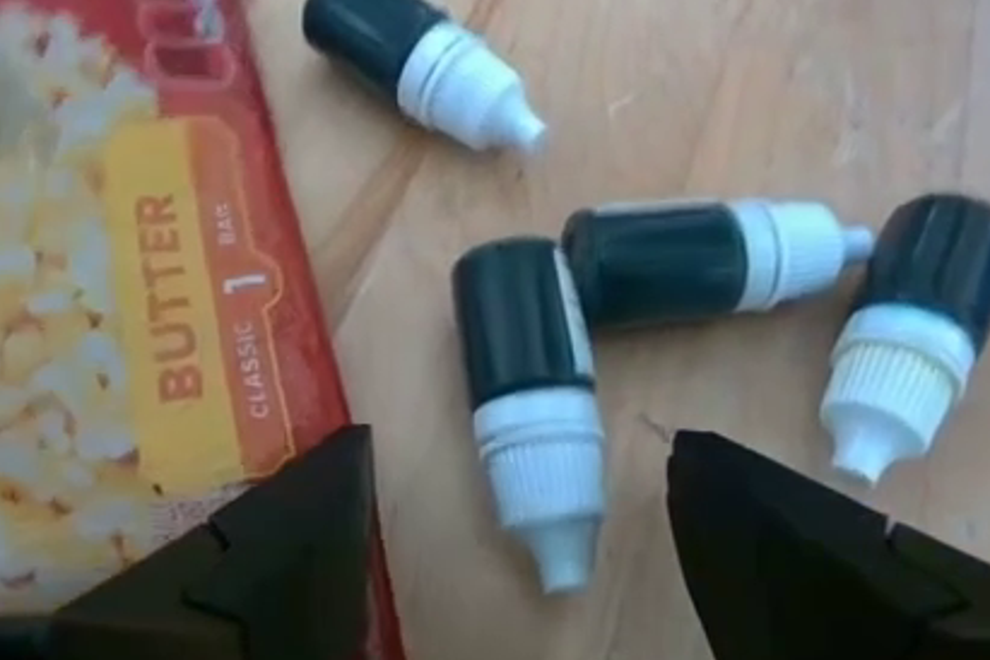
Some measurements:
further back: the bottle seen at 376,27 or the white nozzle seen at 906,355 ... bottle
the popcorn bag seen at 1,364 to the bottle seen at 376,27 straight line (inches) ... 3
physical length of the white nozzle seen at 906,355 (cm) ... 2
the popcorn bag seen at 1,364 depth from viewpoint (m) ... 0.10
